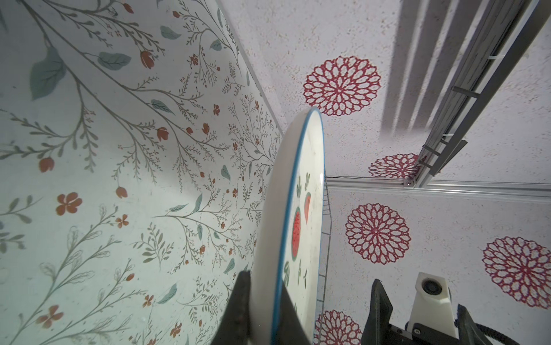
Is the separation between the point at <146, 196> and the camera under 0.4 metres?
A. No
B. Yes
B
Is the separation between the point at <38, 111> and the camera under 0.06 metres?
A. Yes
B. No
B
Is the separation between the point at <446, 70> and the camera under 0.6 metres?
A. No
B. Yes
B
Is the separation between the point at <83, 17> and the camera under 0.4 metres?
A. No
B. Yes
B
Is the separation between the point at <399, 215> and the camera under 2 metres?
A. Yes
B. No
A
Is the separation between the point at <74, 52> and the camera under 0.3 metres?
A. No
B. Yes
B
